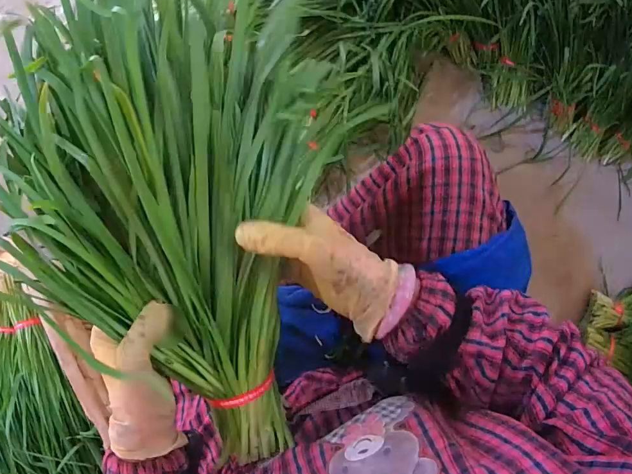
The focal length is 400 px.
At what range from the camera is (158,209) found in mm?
259

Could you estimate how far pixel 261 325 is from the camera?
0.32 metres

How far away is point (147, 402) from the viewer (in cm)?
27.6

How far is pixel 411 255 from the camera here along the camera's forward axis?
41.7 cm

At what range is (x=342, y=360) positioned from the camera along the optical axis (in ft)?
1.54

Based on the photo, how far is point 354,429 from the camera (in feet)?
0.97

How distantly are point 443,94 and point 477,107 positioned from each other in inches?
3.87

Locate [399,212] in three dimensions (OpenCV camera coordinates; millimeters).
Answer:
(90, -24, 415)

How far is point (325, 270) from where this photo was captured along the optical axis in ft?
0.95

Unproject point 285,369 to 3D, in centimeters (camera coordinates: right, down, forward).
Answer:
(-3.0, 16.5, 47.5)

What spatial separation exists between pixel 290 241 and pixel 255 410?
17.2cm

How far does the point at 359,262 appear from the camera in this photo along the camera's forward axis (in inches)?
11.49

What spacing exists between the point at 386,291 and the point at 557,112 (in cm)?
78.0

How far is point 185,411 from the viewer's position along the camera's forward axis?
0.47m

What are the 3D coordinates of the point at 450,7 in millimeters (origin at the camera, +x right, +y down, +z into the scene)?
(305, -427, 669)
